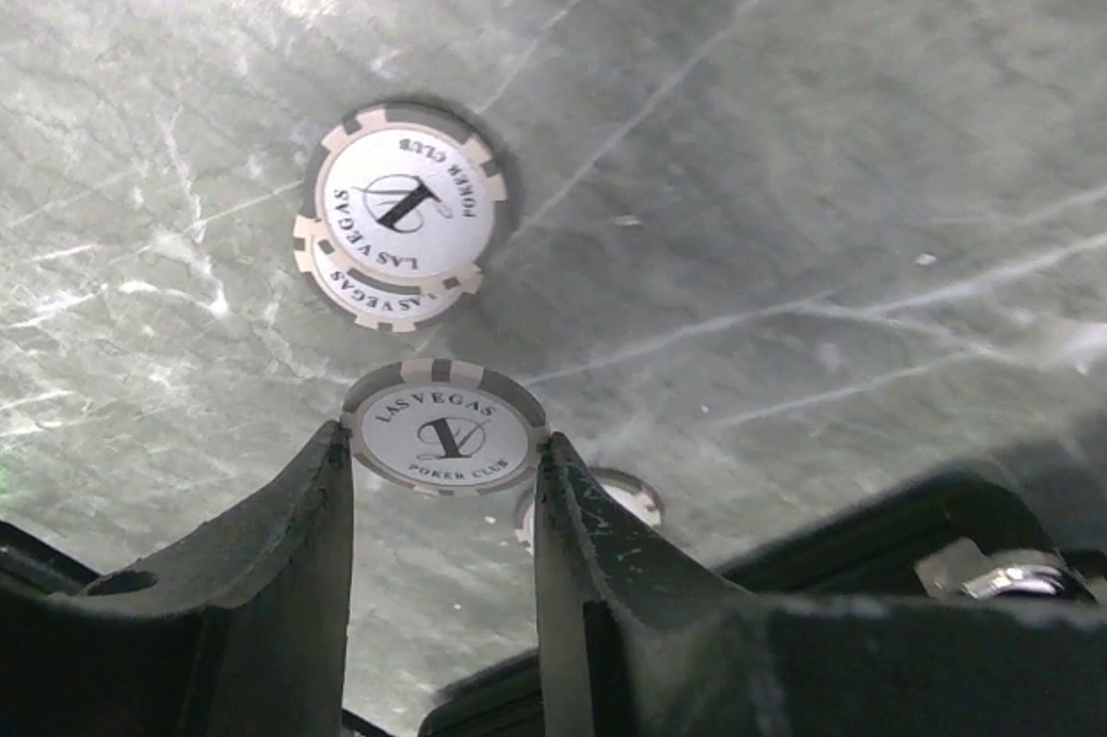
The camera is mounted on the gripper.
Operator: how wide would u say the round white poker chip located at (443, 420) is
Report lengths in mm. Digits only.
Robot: 37
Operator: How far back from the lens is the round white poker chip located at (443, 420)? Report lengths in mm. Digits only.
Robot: 141
